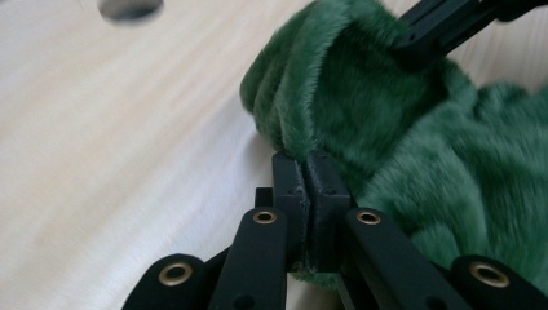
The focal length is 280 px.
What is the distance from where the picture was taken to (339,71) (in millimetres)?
130

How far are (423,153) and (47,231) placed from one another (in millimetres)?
176

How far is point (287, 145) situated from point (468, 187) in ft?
0.194

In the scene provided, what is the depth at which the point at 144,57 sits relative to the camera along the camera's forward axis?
19.9 centimetres

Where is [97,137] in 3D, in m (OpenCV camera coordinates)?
(-0.106, -0.011, 0.167)

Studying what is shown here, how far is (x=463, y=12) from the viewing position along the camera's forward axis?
0.406 feet

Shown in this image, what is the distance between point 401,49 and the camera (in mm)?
120

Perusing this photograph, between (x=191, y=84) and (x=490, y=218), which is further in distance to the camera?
(x=191, y=84)

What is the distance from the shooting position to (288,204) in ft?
0.258

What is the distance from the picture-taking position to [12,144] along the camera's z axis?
0.530 ft

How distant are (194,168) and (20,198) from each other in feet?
0.298

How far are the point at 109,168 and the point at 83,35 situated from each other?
118mm

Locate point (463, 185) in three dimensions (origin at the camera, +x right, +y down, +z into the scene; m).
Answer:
(0.060, 0.010, 0.088)

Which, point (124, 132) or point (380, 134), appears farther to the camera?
point (124, 132)

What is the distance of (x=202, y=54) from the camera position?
20.3 centimetres

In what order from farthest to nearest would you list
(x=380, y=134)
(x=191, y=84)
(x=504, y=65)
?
(x=504, y=65) → (x=191, y=84) → (x=380, y=134)

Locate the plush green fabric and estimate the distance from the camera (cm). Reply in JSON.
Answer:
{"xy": [336, 110], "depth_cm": 13.8}

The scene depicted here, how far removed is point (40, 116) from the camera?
171 millimetres
